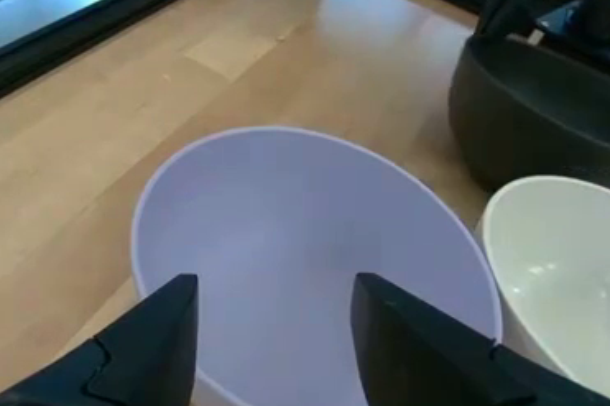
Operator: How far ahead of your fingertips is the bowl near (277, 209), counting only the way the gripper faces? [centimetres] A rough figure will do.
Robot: That'd be 17 centimetres.
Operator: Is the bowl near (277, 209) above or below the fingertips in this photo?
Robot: The bowl near (277, 209) appears above the fingertips in the photo.
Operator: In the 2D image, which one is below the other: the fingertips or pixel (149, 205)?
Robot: In the 2D image, the fingertips are below pixel (149, 205).
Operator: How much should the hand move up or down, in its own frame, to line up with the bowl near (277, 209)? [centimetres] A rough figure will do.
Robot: You'd move 4 centimetres down.
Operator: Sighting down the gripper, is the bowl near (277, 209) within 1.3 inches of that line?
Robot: no
